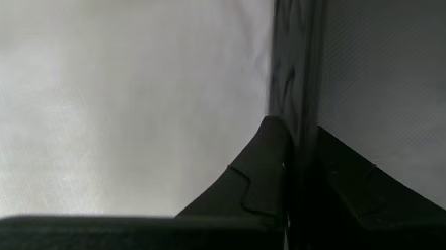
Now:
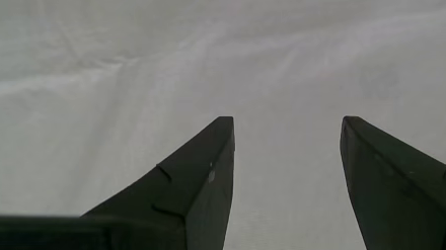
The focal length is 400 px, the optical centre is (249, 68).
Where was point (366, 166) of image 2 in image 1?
on the gripper
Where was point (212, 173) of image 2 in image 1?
on the gripper
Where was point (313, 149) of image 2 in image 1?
out of view
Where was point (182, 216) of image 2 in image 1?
on the gripper
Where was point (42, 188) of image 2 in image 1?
out of view
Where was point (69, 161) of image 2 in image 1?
out of view
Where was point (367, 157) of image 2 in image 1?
on the gripper
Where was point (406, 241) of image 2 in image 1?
on the gripper
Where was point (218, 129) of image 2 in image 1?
on the gripper
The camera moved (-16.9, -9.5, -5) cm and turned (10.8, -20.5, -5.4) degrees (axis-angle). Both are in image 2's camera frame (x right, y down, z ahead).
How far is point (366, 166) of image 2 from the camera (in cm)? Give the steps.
Match in image 1: it moves with the camera, so can't triangulate
Depth by eye ≈ 8.6 cm
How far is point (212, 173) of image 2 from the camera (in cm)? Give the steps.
Match in image 1: it moves with the camera, so can't triangulate
Depth by eye ≈ 7.2 cm
